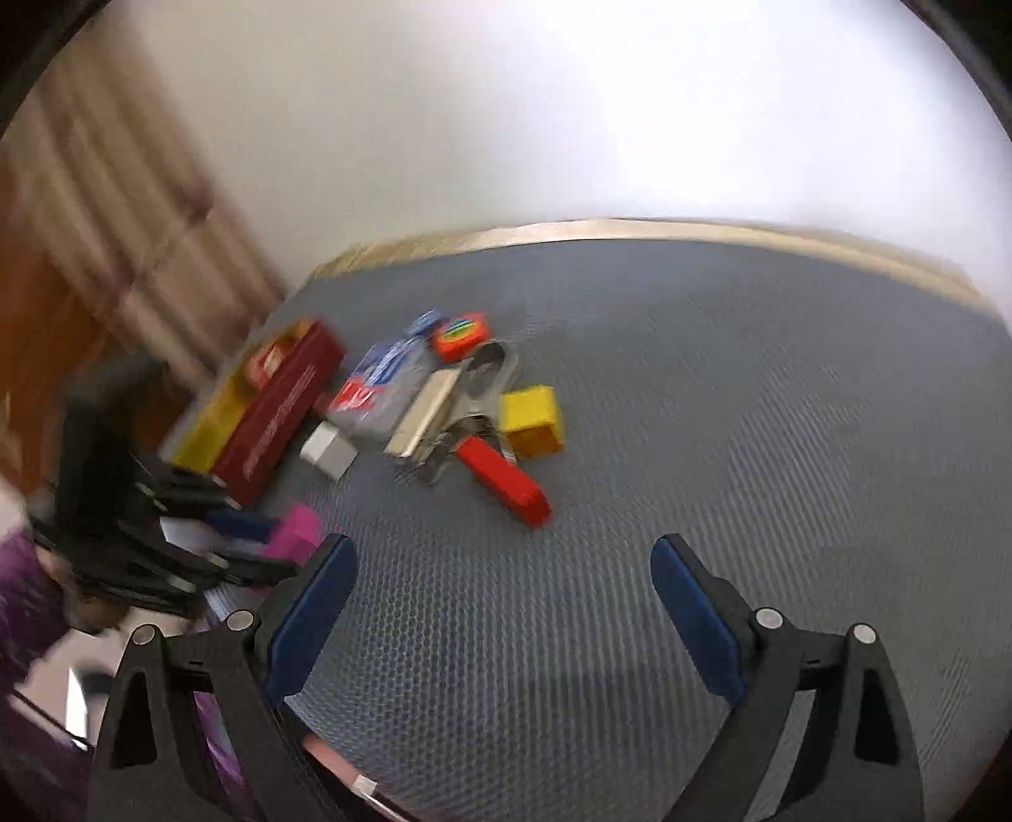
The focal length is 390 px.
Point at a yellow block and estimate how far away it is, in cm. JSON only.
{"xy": [529, 415], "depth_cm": 22.4}
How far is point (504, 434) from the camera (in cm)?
22.9
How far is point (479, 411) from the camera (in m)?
0.257
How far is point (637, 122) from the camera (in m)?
0.302
